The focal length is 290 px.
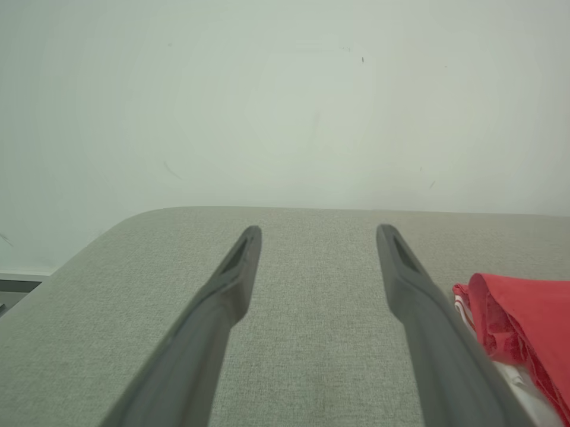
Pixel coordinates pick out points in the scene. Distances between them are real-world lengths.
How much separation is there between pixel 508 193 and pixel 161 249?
732 mm

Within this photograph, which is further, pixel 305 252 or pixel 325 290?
pixel 305 252

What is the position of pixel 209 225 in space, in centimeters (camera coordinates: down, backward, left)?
(1.8, -45.0, 11.3)

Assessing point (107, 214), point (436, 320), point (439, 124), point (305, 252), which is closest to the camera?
point (436, 320)

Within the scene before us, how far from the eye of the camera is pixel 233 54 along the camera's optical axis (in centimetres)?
56.8

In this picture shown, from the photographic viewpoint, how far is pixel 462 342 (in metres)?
0.06

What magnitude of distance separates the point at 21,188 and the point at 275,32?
676 millimetres

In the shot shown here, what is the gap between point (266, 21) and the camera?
1.781 feet

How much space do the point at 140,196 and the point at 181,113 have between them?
218mm

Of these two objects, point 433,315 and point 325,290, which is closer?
point 433,315

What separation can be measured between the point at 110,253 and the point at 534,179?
2.773 ft

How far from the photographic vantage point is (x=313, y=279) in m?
0.31

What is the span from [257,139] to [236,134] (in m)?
0.04

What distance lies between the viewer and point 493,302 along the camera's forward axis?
0.22 m

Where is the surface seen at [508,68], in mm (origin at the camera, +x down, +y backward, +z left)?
(-293, -529, -446)

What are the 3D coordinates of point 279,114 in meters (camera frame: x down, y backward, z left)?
(-0.203, -0.601, 0.010)

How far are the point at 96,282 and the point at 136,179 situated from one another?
15.29 inches

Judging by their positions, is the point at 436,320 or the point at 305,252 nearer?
the point at 436,320

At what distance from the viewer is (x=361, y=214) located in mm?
468

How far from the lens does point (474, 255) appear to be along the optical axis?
1.101ft

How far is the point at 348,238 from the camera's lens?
1.270 feet

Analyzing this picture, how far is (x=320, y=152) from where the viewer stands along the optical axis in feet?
2.04

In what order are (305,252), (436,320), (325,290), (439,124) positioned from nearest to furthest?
(436,320) < (325,290) < (305,252) < (439,124)
